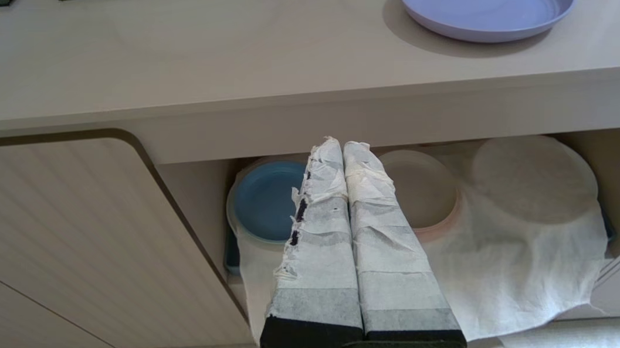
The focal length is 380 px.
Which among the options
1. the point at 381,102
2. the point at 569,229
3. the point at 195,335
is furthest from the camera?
the point at 195,335

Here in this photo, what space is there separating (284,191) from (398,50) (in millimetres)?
450

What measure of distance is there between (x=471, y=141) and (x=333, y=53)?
56.3 cm

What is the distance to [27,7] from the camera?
58.3cm

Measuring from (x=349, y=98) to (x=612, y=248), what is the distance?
0.70m

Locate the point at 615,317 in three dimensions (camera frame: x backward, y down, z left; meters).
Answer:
(-1.036, 0.402, -0.854)

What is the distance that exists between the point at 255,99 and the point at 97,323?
0.75 metres

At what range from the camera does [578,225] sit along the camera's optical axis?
0.73 metres

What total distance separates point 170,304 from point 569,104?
0.76m

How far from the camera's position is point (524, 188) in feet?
2.58

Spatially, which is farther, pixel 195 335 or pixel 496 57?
pixel 195 335

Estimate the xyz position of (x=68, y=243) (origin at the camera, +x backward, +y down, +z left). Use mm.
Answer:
(-596, 110, 379)

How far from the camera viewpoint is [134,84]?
1.428 feet

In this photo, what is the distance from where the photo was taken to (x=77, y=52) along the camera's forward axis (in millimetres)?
492

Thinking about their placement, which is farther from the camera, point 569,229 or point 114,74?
point 569,229

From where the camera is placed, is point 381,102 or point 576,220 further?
point 576,220

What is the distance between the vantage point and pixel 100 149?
1.460 ft

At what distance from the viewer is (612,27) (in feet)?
1.40

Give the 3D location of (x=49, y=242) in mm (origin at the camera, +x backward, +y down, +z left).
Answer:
(-595, 109, 410)

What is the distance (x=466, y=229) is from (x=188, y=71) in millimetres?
598

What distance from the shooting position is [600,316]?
0.99 metres

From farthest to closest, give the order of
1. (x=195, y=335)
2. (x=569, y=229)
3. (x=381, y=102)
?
(x=195, y=335) > (x=569, y=229) > (x=381, y=102)

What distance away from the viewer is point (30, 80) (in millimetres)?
463
